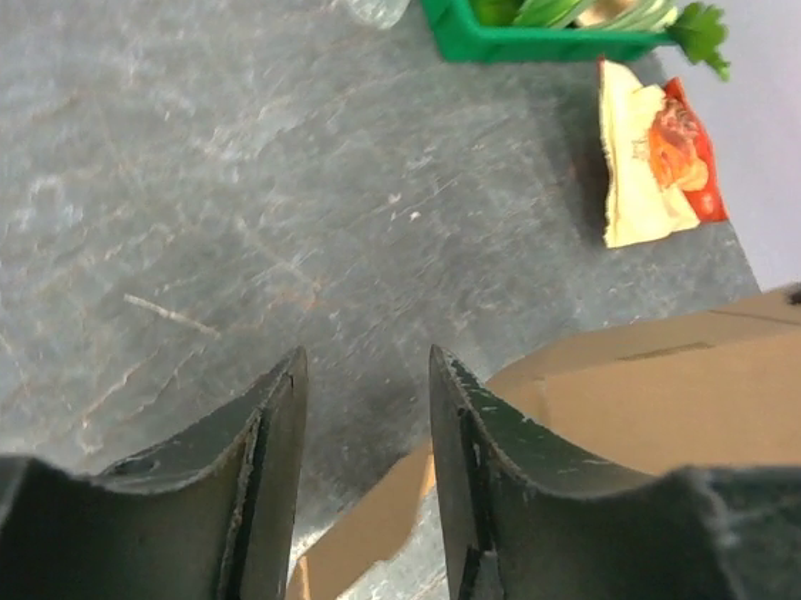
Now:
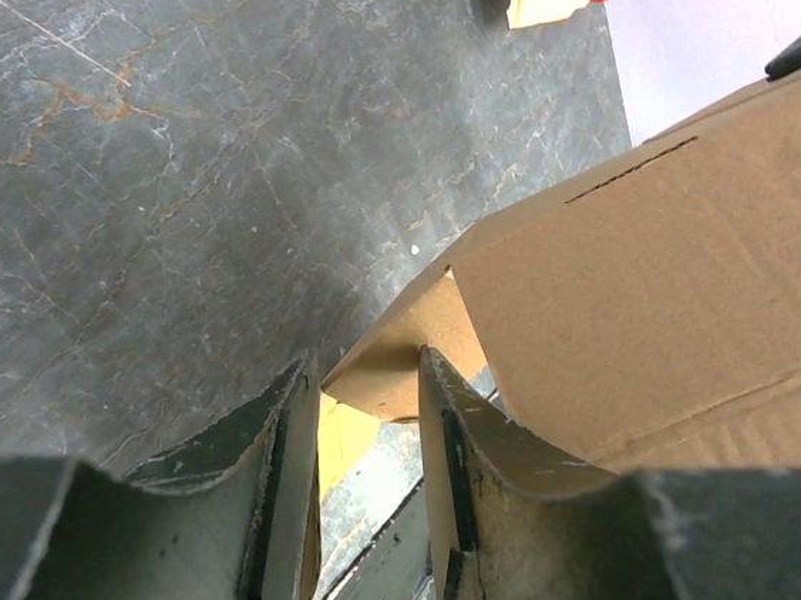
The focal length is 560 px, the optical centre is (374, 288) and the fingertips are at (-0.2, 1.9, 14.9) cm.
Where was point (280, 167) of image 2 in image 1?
[410, 341]
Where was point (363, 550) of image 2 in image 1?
out of view
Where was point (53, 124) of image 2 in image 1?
[276, 308]
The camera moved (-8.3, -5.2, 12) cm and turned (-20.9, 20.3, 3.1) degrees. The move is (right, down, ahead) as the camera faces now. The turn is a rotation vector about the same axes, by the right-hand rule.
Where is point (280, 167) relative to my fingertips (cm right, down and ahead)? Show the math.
Same point in image 1: (410, 341)
Lens distortion: small
Corrected for the turn = (410, 341) rotated by (20.9, -20.3, -3.1) degrees = (199, 132)
Disparity in x = 199 - 280 = -81 px
Pixels from centre = 199 - 374 = -175 px
Depth = (focal length * move right - pixels from centre * move ahead) / disparity = (560 * (-8.3) - (-175) * 12) / (-81) = (-4648 - (-2100)) / (-81) = -2548 / (-81) = 31.5 cm
Right of the camera = (x - centre x) * depth / focal length = (280 - 374) * 31.5 / 560 = -5.3 cm
Down from the camera = (y - centre y) * depth / focal length = (167 - 288) * 31.5 / 560 = -6.8 cm
Offset = (right, down, depth) - fingertips = (-5.3, -6.8, 31.5) - (-0.2, 1.9, 14.9) = (-5.1, -8.7, 16.6) cm
Is that point where the fingertips would close? no
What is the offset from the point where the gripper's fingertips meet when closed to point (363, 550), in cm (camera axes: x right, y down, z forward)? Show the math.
Same point in image 1: out of view, so can't triangulate
Depth by eye: about 36.4 cm
Right of the camera: about -0.7 cm
Down from the camera: about 17.2 cm
Offset = (right, down, depth) - fingertips = (-0.7, 17.2, 36.4) - (-0.2, 1.9, 14.9) = (-0.5, 15.3, 21.5) cm
Is that point where the fingertips would close? no
